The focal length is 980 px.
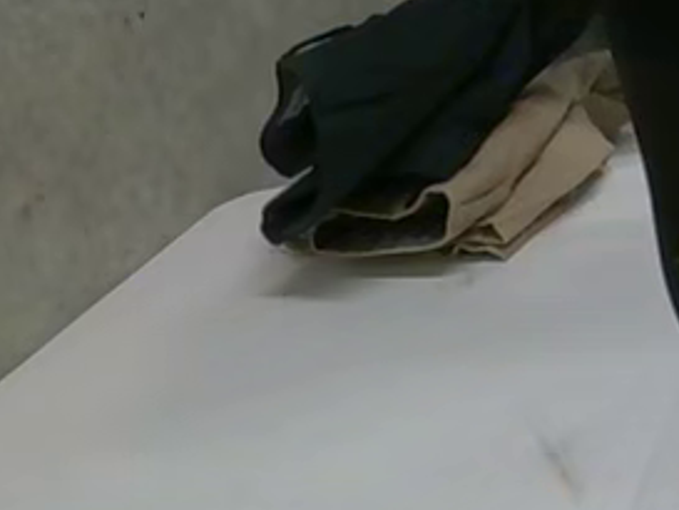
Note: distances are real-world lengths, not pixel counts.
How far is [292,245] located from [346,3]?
0.577 metres

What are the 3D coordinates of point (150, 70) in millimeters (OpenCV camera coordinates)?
(-189, -184, 960)

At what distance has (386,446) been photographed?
1.607ft

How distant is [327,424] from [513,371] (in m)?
0.101

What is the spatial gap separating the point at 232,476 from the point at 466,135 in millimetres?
263

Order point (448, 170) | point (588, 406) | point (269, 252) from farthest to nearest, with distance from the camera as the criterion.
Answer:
point (269, 252), point (448, 170), point (588, 406)

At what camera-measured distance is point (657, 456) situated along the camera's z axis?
16.45 inches

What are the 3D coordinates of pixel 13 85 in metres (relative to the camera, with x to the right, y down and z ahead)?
(-0.284, -0.148, 0.823)

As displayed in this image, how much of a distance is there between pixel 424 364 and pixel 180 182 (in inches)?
19.44

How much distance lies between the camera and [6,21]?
82.2cm

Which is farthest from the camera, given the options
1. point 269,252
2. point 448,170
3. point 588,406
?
point 269,252

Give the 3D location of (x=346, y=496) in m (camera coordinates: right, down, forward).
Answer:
(0.003, 0.114, 0.464)

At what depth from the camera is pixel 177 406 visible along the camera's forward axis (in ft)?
2.005

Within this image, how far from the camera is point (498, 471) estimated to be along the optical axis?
0.443 m

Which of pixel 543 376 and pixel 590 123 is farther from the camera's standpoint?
pixel 590 123

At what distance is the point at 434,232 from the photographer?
2.076ft

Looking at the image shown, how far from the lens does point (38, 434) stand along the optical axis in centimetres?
65.6

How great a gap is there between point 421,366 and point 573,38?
257mm

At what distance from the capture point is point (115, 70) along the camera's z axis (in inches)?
36.30

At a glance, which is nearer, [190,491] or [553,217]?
[190,491]

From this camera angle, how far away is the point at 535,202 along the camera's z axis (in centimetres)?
64.0

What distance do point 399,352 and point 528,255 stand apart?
0.114 meters

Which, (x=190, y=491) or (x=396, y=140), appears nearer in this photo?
(x=190, y=491)
